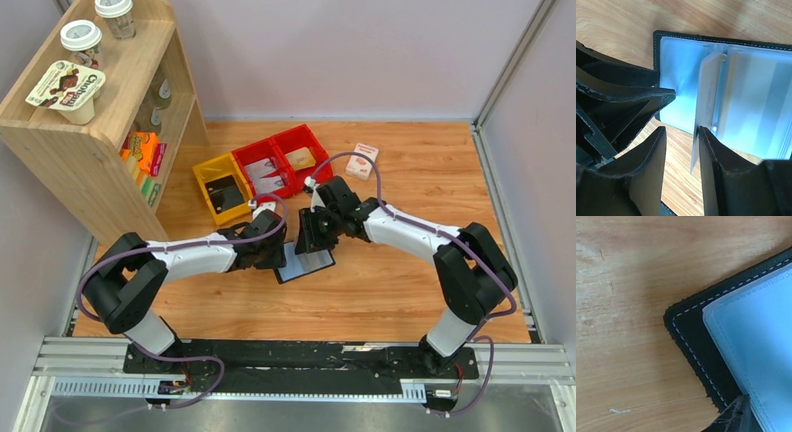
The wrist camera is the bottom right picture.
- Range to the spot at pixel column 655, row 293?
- 138 millimeters
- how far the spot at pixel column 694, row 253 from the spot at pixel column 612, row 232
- 26 millimeters
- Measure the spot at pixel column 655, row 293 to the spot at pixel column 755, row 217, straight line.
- 44 millimeters
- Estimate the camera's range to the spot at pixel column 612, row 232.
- 132 millimeters
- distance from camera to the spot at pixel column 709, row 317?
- 133 millimeters
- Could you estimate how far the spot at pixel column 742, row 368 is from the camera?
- 138 millimeters
